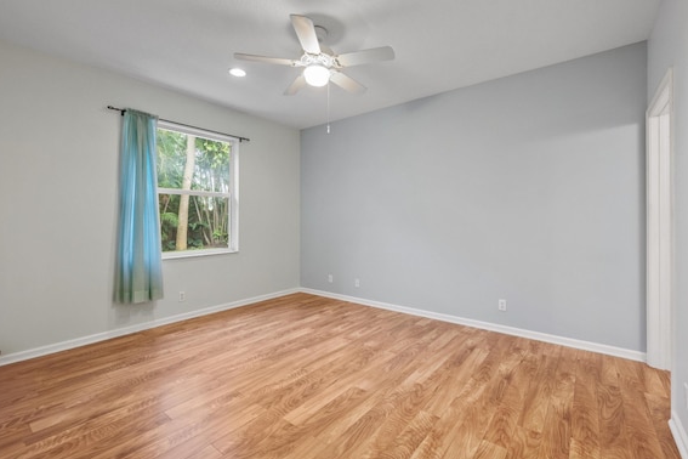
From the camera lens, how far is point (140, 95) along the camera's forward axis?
140 inches

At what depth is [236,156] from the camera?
15.2 feet

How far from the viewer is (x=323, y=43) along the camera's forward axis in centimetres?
275

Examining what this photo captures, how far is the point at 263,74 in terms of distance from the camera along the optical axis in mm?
3375

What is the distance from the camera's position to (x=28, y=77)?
112 inches

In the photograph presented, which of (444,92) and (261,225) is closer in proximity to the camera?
(444,92)

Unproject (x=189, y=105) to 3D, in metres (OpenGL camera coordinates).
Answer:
(-1.97, 1.60, -4.02)

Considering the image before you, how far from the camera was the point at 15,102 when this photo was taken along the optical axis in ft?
9.17

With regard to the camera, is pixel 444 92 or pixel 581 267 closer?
pixel 581 267

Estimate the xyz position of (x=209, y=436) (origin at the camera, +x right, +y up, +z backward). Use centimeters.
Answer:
(-78, -119, -187)

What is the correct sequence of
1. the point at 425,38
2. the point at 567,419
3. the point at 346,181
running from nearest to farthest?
the point at 567,419, the point at 425,38, the point at 346,181

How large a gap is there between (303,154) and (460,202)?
2859 millimetres

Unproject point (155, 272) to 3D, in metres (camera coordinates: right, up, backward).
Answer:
(-2.15, -0.49, -3.64)

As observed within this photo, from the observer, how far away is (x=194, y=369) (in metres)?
2.69

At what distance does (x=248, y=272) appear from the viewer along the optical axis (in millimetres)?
4808

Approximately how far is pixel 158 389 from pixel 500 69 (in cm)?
426

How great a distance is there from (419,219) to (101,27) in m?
3.72

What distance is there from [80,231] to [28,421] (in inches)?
71.8

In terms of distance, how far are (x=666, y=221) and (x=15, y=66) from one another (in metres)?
5.75

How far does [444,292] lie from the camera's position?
3.99 metres

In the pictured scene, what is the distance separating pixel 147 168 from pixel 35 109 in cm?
100

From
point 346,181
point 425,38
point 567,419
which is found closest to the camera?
point 567,419

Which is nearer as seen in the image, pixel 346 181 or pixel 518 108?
pixel 518 108
